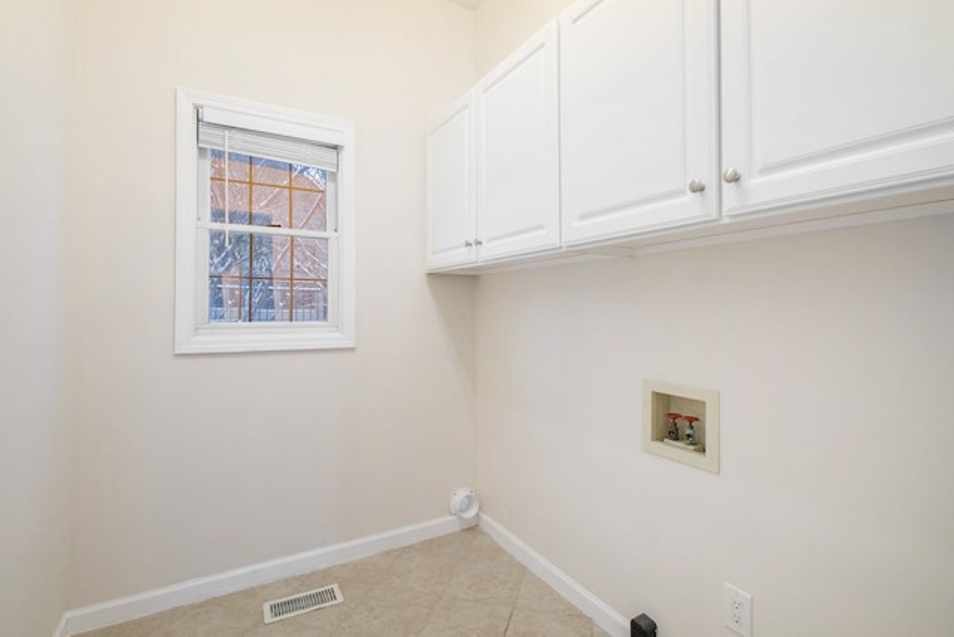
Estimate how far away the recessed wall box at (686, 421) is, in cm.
148.2
